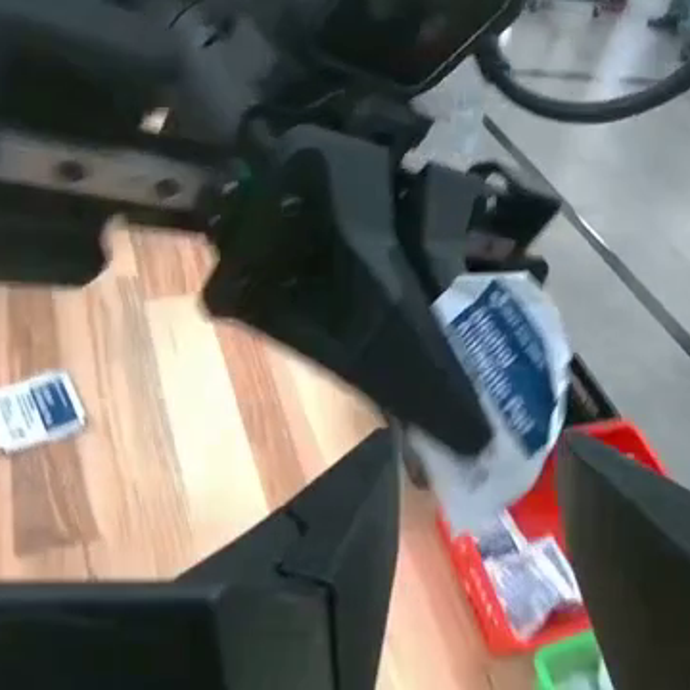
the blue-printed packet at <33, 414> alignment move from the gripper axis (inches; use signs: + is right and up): [-9.7, -4.5]
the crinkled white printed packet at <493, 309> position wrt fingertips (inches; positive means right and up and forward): [+0.3, +0.5, +1.7]
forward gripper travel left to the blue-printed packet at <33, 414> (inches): 9.5
